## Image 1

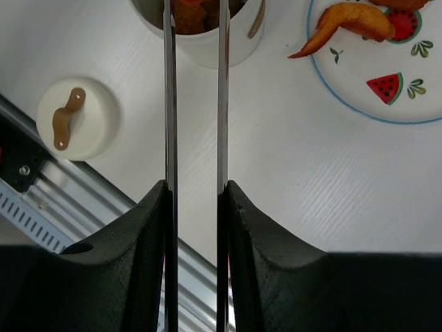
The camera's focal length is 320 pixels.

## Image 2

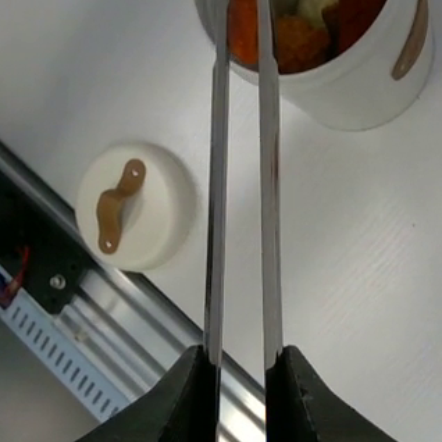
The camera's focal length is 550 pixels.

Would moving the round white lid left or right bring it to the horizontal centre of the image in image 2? Right.
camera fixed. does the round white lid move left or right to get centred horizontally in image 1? Right.
